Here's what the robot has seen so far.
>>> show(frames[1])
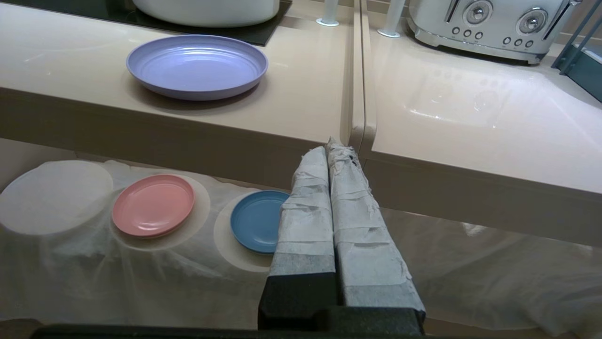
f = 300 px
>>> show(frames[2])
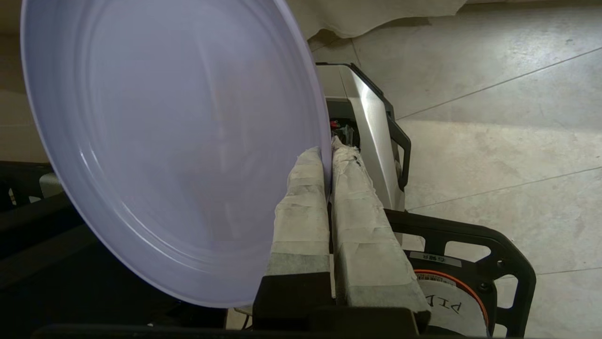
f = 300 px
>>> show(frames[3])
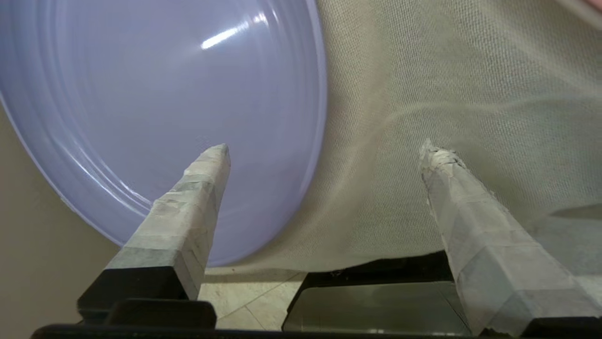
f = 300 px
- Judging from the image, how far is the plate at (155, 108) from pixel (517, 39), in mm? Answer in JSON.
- {"value_mm": 169}
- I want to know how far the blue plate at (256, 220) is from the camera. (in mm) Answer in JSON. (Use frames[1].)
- {"value_mm": 790}
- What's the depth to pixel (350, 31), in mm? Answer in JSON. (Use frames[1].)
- {"value_mm": 695}
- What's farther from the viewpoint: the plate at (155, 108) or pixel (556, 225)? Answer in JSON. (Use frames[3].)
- {"value": "pixel (556, 225)"}
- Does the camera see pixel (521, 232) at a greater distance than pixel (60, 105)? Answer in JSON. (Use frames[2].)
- {"value": true}
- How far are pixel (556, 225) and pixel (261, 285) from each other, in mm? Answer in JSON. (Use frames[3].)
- {"value_mm": 731}
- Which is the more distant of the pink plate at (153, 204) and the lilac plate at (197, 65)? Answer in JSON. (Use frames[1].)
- {"value": "pink plate"}
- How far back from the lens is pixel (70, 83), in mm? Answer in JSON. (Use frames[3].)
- {"value_mm": 175}
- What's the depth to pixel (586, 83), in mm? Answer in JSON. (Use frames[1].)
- {"value_mm": 617}
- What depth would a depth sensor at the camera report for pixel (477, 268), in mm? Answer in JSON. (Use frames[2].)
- {"value_mm": 244}
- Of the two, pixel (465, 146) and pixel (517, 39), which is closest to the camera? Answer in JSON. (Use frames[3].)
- {"value": "pixel (517, 39)"}
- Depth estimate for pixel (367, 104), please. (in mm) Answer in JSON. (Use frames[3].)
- {"value_mm": 129}
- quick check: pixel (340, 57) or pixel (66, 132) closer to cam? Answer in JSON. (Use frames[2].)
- {"value": "pixel (66, 132)"}
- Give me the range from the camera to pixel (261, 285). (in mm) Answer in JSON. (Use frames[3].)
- {"value_mm": 913}
